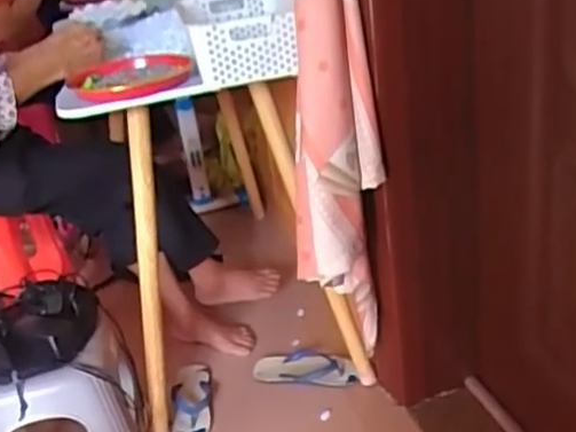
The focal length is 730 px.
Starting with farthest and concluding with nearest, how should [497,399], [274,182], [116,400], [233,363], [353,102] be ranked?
1. [274,182]
2. [233,363]
3. [497,399]
4. [116,400]
5. [353,102]

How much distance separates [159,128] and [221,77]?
4.311ft

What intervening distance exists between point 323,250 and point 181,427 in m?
0.549

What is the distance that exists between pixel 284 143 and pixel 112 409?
59.9 cm

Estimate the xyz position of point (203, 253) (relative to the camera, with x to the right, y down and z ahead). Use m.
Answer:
(-0.202, 0.090, 1.740)

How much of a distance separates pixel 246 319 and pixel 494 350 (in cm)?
63.5

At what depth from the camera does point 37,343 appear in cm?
131.5

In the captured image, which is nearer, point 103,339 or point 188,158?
point 103,339

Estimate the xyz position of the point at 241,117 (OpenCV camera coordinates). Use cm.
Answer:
(-15.0, -31.5, 233.0)

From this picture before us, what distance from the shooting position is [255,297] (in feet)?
6.189

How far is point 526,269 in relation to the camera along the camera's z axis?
143.8cm

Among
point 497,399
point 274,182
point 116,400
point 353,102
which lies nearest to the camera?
point 353,102

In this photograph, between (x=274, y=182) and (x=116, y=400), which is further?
(x=274, y=182)

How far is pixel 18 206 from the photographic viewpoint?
1550 millimetres

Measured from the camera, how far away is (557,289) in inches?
50.76

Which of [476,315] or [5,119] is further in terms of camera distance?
[476,315]

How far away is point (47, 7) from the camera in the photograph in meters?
2.181

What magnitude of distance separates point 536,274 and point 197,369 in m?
0.810

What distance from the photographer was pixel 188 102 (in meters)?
2.350

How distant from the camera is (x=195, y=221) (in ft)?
5.707

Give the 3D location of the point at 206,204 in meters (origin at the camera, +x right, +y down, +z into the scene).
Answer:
(-0.276, -0.039, 2.481)

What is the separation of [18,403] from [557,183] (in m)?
0.975

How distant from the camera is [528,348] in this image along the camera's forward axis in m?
1.465
